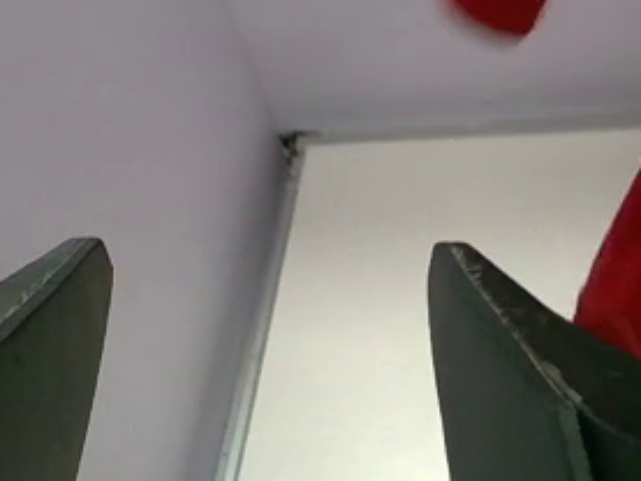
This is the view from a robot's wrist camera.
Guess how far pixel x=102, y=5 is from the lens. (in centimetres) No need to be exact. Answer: 59 centimeters
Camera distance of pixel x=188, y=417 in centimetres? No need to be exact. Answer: 71 centimeters
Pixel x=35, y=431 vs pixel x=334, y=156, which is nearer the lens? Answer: Pixel x=35, y=431
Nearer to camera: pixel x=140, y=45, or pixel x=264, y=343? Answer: Pixel x=140, y=45
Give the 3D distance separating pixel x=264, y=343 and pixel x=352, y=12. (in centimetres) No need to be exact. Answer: 30 centimeters
